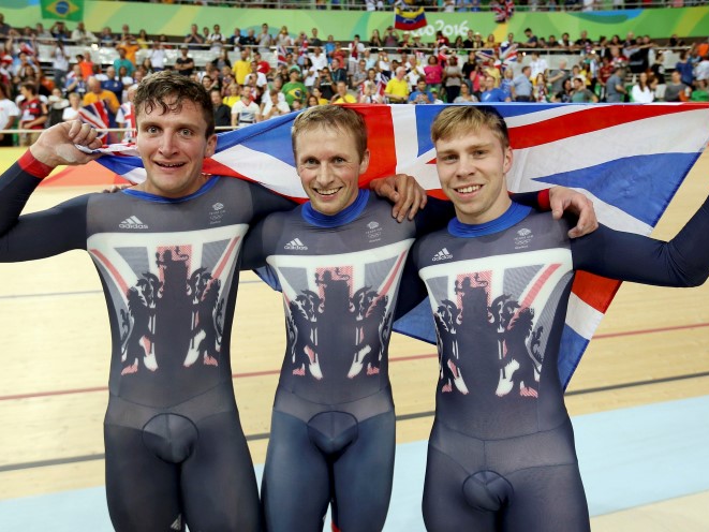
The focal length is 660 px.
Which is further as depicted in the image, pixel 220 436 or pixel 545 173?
pixel 545 173

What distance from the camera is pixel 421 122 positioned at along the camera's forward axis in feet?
10.3

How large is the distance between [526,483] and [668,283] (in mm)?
859

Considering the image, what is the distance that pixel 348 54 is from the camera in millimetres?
19049

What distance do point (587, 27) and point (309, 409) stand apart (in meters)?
24.9

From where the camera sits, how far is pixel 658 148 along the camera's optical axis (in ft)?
9.25

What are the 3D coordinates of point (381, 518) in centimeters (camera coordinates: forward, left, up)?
(248, -10, -94)

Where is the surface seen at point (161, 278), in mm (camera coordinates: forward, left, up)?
(2565, 744, -48)

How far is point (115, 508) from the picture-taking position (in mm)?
2453

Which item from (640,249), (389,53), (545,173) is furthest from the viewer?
(389,53)

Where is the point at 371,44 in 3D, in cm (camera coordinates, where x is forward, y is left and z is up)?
(2087, -54, 696)

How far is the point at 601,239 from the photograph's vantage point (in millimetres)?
2373

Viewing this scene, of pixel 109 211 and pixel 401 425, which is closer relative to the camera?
pixel 109 211

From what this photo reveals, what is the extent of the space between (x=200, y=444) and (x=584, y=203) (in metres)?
1.67

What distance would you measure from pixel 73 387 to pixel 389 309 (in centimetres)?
322

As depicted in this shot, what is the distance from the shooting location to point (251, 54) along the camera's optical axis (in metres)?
17.5

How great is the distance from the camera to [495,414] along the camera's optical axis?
2.36m

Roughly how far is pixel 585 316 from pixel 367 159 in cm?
117

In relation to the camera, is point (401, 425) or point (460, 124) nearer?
point (460, 124)

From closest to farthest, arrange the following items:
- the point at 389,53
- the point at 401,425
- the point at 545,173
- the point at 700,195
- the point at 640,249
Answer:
the point at 640,249 → the point at 545,173 → the point at 401,425 → the point at 700,195 → the point at 389,53

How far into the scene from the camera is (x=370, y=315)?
101 inches

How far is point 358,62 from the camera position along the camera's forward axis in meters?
17.9

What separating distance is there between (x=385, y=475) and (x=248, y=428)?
2084 mm
